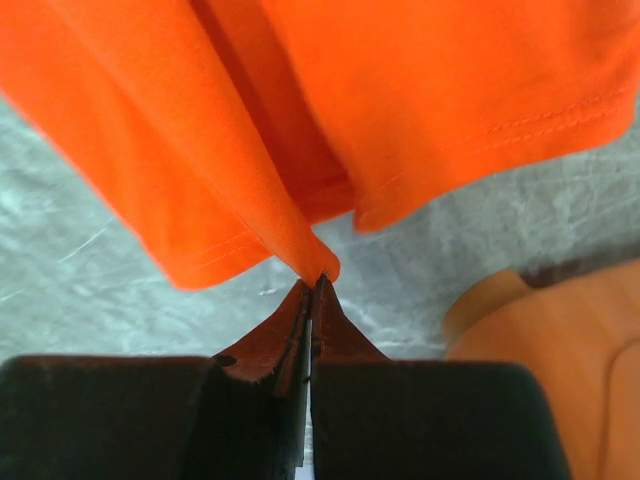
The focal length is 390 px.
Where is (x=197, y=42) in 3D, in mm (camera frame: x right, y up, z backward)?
(-36, 54, -108)

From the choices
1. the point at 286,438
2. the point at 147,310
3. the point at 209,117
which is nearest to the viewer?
the point at 286,438

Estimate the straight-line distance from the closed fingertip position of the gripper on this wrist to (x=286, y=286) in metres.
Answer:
0.065

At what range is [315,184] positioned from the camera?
158 millimetres

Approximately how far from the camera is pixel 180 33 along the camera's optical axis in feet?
0.346

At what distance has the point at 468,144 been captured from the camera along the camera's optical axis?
145 mm

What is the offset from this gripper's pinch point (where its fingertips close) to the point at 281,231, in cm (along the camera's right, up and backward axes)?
(-1.1, 2.1, 1.0)

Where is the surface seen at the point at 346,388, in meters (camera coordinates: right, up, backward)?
(0.002, -0.012, -0.032)

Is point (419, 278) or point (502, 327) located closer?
point (502, 327)

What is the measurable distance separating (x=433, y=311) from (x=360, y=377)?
21.6 cm

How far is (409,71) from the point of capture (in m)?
0.128

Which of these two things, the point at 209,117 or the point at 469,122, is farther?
the point at 469,122

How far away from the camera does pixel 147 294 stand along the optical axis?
0.678 feet

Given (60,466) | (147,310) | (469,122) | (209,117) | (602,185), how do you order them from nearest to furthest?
(60,466) → (209,117) → (469,122) → (602,185) → (147,310)

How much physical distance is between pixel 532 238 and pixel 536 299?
0.033 m

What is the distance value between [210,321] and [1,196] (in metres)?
0.114

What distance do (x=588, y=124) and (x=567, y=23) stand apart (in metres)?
0.036

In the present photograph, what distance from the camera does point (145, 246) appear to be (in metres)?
0.166

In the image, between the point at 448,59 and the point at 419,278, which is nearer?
the point at 448,59

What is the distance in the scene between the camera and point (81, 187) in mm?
161

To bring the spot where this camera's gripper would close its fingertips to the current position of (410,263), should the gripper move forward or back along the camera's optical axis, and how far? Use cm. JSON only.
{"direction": "forward", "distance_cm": 5.8}

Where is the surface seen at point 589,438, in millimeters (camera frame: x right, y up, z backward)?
(96, -73, -143)

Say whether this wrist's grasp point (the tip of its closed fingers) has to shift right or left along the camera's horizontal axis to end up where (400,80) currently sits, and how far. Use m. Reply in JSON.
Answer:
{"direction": "right", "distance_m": 0.029}

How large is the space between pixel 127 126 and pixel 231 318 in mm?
122

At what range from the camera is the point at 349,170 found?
0.139 meters

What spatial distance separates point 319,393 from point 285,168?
12.8cm

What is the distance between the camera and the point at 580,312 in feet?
0.569
